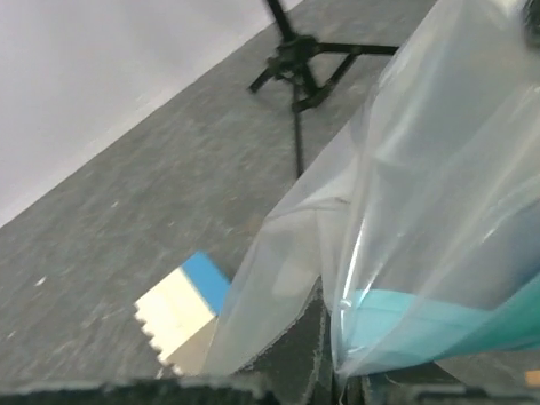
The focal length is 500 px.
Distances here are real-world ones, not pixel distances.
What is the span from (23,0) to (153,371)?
1.406 feet

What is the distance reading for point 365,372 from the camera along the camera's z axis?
7.7 cm

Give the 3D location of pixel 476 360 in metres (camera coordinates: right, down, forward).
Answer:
(0.111, 0.085, 0.249)

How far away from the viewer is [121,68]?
2.102 ft

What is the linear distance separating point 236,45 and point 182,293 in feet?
1.443

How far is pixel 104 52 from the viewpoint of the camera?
62.5 centimetres

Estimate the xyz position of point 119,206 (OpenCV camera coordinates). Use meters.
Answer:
(-0.147, 0.005, 0.524)

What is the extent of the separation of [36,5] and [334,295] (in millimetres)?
573

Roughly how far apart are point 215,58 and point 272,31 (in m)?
0.084

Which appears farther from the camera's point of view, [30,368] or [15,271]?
[15,271]

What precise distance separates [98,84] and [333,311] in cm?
59.0

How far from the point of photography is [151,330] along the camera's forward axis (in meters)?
0.334

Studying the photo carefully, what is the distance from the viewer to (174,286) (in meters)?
0.353

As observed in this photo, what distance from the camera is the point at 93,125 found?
64.6 cm

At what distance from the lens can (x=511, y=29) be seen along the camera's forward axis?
0.473ft

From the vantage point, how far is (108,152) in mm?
623

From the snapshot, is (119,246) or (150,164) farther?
(150,164)

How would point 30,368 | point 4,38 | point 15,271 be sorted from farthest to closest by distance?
point 4,38 → point 15,271 → point 30,368

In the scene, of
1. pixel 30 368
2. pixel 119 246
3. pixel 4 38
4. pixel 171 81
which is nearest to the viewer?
pixel 30 368

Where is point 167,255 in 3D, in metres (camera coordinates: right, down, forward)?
(-0.084, 0.045, 0.434)

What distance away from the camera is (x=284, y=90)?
545 millimetres

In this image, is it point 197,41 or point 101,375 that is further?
point 197,41

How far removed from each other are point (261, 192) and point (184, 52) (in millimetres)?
315
